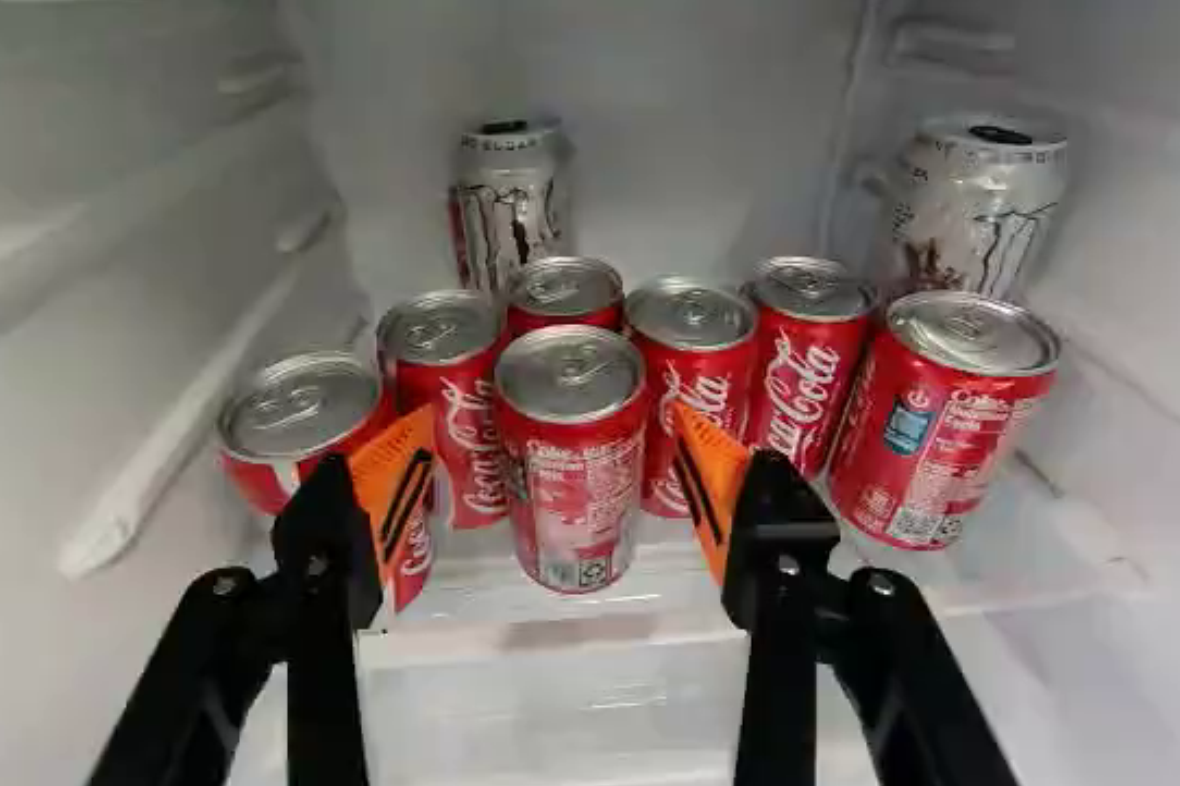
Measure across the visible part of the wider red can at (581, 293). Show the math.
Actual span ≈ 5.0 cm
Edge pixels: (508, 298), (621, 291)
Apparent span = √((621 - 508)² + (298 - 291)²) = 113 px
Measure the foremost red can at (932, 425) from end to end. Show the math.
Actual span ≈ 11.0 cm
Edge pixels: (881, 541), (989, 300)
Apparent span = √((989 - 881)² + (541 - 300)²) = 264 px
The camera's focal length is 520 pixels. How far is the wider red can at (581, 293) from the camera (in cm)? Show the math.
Distance = focal length · actual span / apparent span = 520 · 5.0 / 113 = 23.0 cm
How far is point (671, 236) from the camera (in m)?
0.41
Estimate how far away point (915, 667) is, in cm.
9.6
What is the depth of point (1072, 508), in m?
0.24
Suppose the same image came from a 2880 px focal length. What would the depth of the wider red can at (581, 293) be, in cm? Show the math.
Distance = focal length · actual span / apparent span = 2880 · 5.0 / 113 = 127.4 cm
